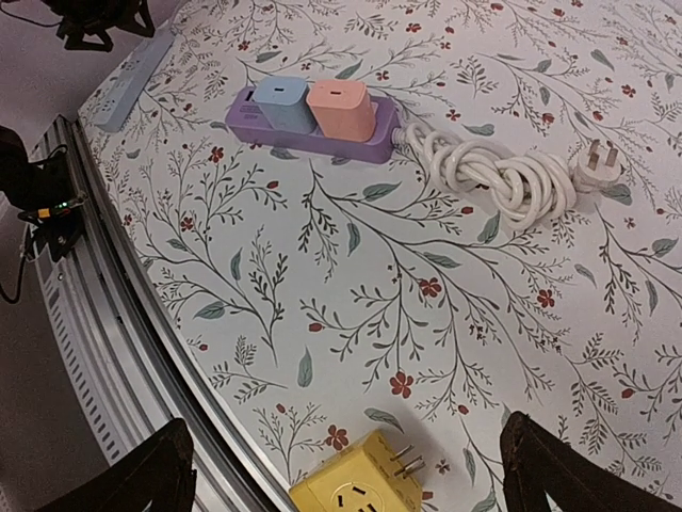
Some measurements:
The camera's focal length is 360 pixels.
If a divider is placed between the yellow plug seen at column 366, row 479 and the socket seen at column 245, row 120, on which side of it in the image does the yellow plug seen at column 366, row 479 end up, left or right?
Right
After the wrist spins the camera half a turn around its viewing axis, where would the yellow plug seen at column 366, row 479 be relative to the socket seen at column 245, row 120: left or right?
Left
